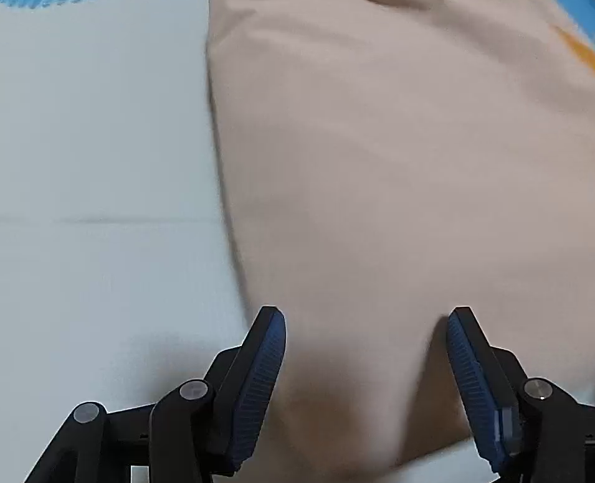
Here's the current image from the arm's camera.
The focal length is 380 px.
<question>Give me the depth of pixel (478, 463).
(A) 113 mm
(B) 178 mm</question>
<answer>B</answer>
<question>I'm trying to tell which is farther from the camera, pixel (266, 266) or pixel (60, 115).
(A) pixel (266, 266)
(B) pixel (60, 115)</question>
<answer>B</answer>
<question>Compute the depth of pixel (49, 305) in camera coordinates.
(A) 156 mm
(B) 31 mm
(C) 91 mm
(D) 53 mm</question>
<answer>A</answer>
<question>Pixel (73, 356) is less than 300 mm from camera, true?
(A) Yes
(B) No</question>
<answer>A</answer>
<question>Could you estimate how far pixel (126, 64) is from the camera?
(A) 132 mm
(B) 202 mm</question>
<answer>B</answer>
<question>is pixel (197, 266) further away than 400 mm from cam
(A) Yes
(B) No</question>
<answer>B</answer>
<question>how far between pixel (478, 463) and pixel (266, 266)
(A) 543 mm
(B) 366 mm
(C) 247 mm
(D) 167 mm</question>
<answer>D</answer>
